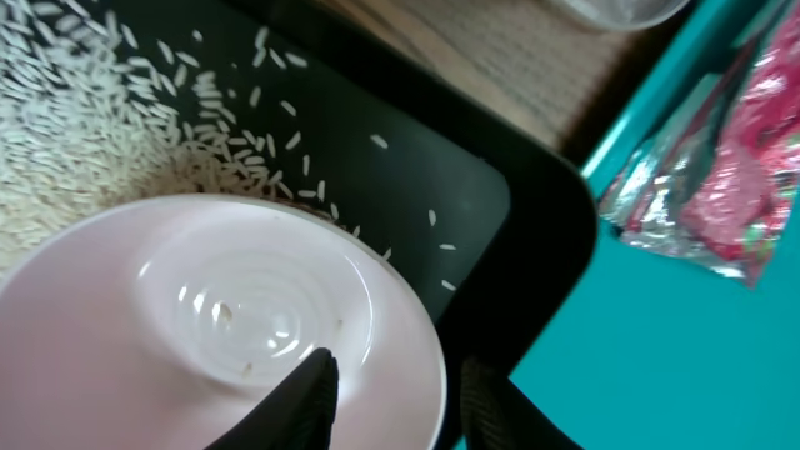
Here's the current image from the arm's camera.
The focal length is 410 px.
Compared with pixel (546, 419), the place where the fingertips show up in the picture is higher.
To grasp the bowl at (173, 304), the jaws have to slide left.
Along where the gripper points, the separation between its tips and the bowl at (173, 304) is 39 mm.
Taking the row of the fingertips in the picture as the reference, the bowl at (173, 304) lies above it.
